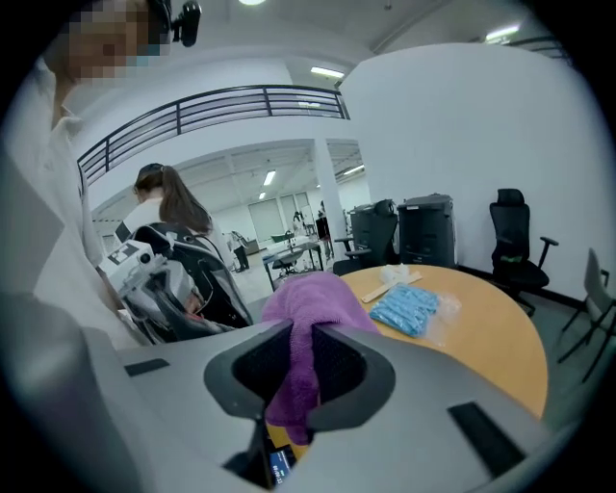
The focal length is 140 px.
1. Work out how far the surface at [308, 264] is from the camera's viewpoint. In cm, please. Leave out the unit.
291
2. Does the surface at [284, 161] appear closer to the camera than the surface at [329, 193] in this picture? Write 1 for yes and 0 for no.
0
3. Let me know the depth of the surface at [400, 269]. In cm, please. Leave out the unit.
65
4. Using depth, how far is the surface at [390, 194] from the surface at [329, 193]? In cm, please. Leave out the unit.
103
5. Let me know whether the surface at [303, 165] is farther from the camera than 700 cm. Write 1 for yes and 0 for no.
0
